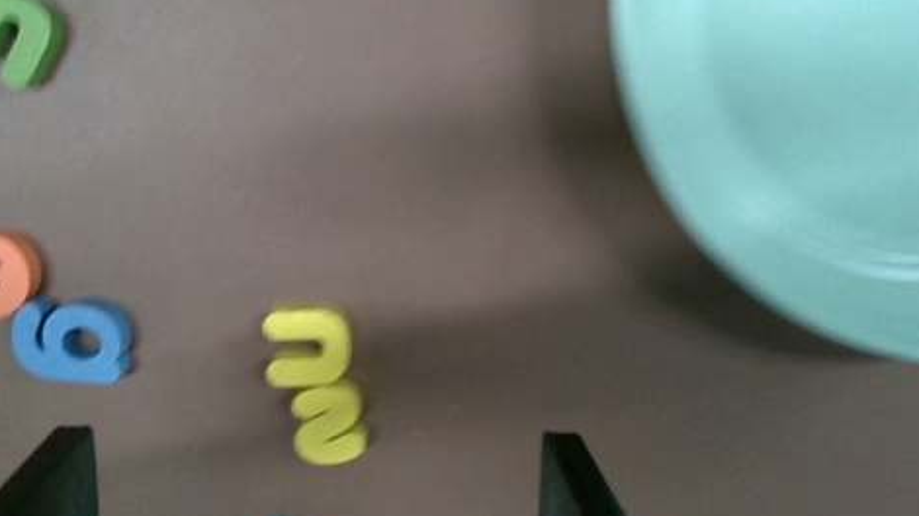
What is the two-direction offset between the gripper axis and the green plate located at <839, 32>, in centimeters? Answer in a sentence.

The gripper should go 13.9cm to the right and 9.3cm up.

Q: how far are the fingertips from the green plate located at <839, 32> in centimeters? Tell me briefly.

About 17.5cm straight-line.

